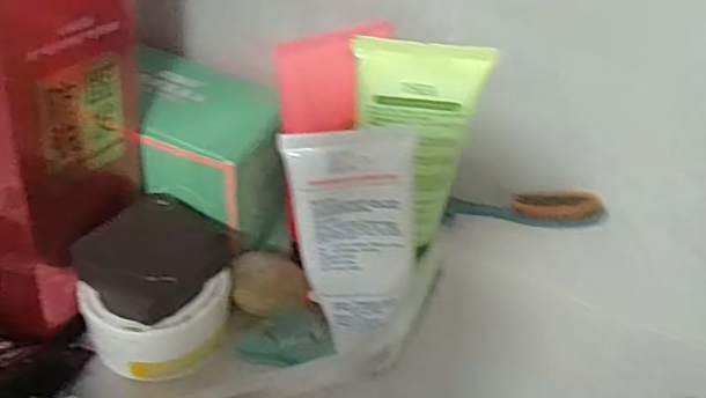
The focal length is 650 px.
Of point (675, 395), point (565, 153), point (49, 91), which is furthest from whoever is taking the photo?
point (675, 395)

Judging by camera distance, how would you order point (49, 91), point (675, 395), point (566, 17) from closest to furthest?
point (49, 91) < point (566, 17) < point (675, 395)

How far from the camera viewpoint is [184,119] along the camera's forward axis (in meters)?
0.34

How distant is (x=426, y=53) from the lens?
27.8cm

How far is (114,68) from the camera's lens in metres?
0.29

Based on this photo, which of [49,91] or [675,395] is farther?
[675,395]

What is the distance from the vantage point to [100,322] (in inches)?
11.80

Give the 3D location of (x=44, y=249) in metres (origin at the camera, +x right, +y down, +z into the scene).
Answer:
(-0.135, 0.022, 0.286)

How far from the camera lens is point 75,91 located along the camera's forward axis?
0.27 meters

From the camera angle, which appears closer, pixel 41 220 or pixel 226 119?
pixel 41 220

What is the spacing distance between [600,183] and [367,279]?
12.5 centimetres

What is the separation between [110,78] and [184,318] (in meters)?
0.11

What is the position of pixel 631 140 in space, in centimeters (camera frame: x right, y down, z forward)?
(12.9, -2.7, 30.4)

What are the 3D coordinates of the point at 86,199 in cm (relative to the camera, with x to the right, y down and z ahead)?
(-12.3, 0.0, 30.2)

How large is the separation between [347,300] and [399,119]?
0.283 feet

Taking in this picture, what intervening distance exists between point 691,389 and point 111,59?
1.176 ft

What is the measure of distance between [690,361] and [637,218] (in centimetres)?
10.4

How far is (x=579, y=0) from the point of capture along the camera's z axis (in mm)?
281

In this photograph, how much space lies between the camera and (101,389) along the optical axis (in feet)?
1.03

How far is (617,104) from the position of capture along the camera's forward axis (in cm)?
29.6

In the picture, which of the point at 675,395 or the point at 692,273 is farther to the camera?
the point at 675,395

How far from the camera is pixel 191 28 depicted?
0.38 meters

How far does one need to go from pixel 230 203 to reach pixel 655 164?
0.21 m
